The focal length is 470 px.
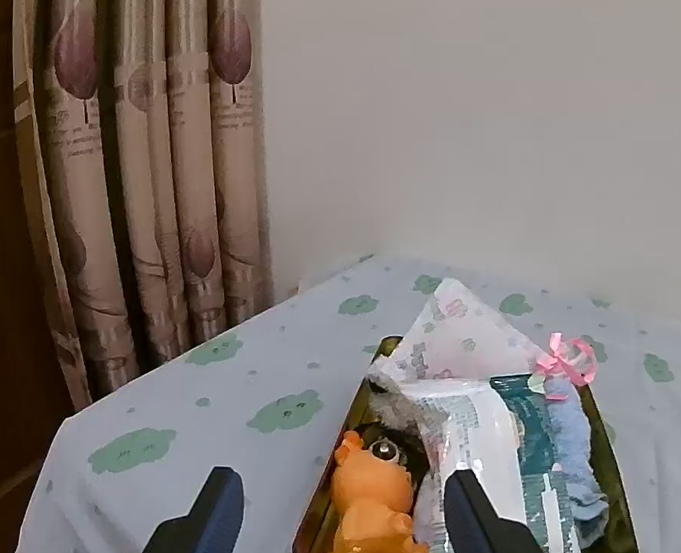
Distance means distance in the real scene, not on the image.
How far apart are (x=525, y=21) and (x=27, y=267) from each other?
0.916m

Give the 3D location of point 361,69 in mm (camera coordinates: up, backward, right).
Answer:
(355, -749, 35)

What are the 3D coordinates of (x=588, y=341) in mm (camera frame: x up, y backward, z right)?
(-73, -529, 313)

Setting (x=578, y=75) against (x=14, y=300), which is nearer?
(x=578, y=75)

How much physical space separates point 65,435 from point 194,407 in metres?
0.120

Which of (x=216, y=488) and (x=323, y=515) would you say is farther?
(x=323, y=515)

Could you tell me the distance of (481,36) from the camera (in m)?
0.631

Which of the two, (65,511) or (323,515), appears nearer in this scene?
(323,515)

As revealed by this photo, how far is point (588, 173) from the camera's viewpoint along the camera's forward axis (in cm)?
61.6

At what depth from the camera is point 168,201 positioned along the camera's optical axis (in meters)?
0.780

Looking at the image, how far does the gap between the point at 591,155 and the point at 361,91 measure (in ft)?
1.267

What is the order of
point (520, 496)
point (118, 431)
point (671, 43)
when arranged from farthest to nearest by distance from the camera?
point (671, 43) → point (118, 431) → point (520, 496)

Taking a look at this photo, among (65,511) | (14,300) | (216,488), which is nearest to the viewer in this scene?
(216,488)

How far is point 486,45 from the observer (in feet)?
2.078

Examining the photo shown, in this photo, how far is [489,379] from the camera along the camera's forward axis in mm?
276

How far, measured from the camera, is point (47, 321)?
2.507 ft

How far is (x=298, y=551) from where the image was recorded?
19.2 cm

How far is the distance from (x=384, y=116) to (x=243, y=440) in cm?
59.4

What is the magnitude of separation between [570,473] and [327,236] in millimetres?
698

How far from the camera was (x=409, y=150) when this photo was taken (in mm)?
755

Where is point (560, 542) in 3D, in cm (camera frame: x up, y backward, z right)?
(-13.8, -20.1, 11.9)

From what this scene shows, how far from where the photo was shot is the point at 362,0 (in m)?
0.703

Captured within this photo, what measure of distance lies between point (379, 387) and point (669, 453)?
28.3 centimetres
